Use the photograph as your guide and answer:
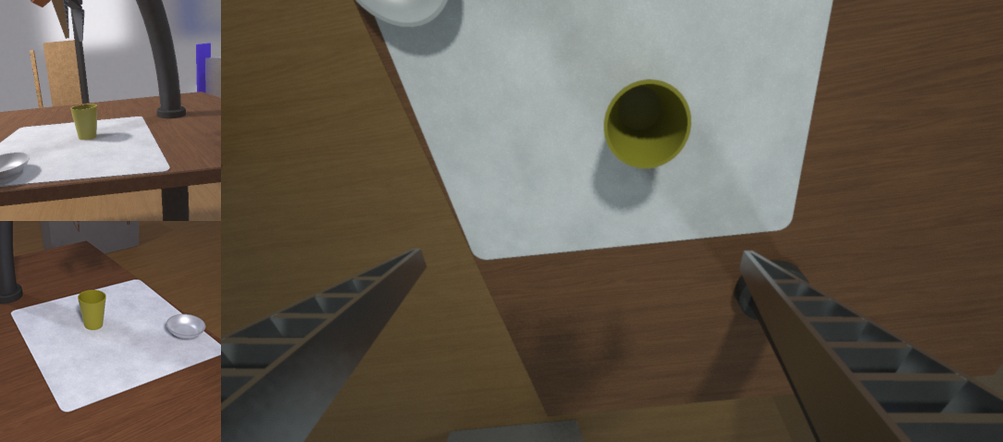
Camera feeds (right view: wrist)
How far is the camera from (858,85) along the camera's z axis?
30.3 cm

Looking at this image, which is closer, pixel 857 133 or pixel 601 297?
pixel 857 133

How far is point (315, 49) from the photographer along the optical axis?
2.863 feet

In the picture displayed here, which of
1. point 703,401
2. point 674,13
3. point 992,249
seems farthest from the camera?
point 703,401

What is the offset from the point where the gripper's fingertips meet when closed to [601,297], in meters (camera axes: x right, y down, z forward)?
(-0.005, 0.092, 0.329)

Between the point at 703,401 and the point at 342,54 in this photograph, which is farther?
the point at 342,54

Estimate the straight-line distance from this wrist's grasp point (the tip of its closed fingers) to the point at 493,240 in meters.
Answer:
0.311

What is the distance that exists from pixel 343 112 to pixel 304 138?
17.4cm

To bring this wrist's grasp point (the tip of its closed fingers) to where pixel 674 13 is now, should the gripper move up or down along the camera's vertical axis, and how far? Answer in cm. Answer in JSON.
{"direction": "up", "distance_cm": 19.3}

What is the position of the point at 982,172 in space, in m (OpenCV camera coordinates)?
(0.407, -0.054, 0.347)

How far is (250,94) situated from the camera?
93.0 cm

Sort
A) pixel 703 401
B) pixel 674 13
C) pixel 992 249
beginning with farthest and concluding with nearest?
pixel 703 401, pixel 992 249, pixel 674 13

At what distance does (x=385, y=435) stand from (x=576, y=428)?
1149 mm

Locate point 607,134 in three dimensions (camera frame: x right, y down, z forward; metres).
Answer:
(-0.003, -0.068, 0.244)

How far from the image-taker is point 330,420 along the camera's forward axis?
1785 millimetres

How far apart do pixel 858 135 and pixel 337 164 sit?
4.473ft

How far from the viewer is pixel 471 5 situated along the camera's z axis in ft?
0.885

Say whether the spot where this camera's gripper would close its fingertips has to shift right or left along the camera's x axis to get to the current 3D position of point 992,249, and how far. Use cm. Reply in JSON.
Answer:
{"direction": "right", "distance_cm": 49.2}

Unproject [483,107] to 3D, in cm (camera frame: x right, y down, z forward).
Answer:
(-12.7, -11.2, 31.1)

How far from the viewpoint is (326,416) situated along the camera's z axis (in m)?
1.762

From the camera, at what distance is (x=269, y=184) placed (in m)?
1.072

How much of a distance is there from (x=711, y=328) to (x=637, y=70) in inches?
14.51

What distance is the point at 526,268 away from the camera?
0.412m

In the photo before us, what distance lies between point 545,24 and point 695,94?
0.151 metres

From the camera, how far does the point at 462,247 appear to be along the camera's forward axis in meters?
1.201

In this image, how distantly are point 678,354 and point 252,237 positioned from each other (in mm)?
1610
